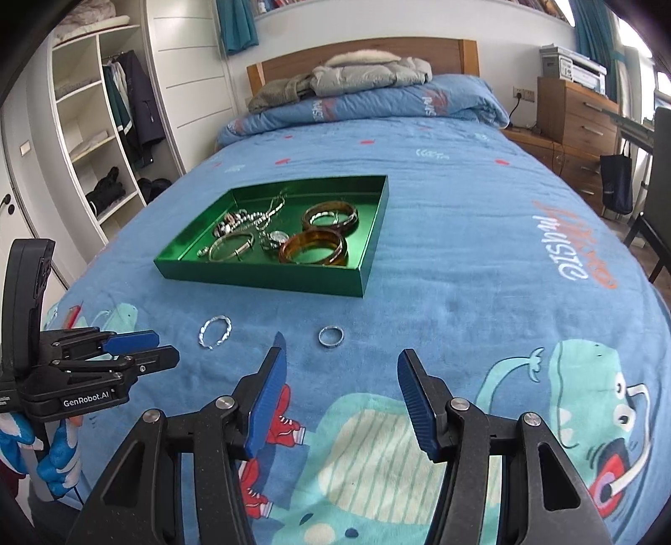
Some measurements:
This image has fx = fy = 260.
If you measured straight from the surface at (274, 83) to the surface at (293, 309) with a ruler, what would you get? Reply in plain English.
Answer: The distance separating the surface at (274, 83) and the surface at (293, 309) is roughly 148.0 centimetres.
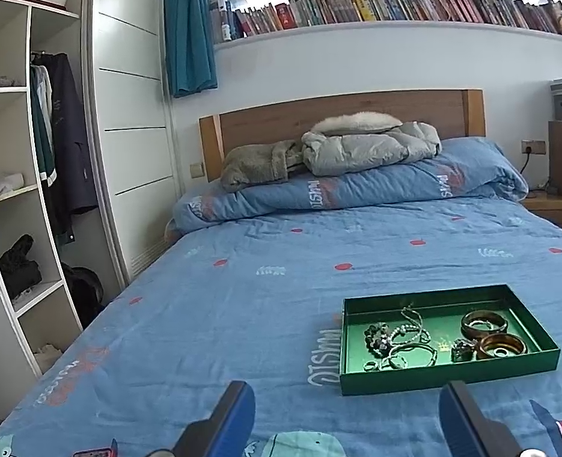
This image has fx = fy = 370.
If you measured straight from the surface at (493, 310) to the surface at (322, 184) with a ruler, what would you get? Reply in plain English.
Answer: The distance separating the surface at (493, 310) and the surface at (322, 184) is roughly 104.6 centimetres.
